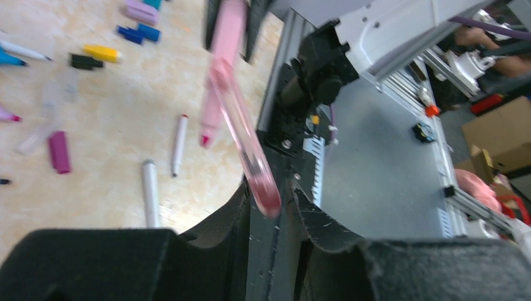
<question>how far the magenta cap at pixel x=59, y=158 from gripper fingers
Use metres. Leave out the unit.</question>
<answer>0.224</answer>
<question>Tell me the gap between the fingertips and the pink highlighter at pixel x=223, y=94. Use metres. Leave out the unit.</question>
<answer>0.054</answer>
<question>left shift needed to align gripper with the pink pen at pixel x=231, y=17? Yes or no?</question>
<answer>Yes</answer>
